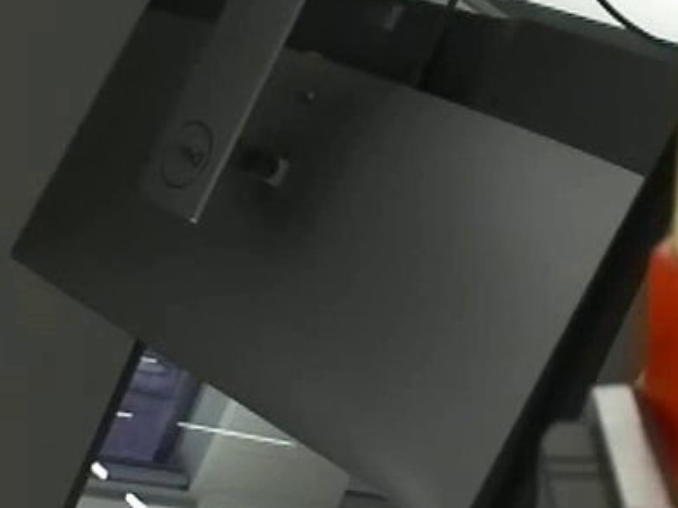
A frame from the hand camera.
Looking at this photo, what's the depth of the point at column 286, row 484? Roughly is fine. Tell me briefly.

Roughly 563 cm from the viewpoint.

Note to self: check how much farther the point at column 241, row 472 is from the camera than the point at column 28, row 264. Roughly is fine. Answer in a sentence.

Depth difference is 425 cm.

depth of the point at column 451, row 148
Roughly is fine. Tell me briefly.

98 cm.

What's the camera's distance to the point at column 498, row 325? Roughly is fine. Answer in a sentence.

The depth is 90 cm.

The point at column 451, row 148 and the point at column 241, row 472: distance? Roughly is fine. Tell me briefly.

Somewhere around 470 cm.

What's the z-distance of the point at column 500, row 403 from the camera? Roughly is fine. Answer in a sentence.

It's roughly 88 cm from the lens.

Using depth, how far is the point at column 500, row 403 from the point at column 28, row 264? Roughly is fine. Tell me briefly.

Somewhere around 60 cm.

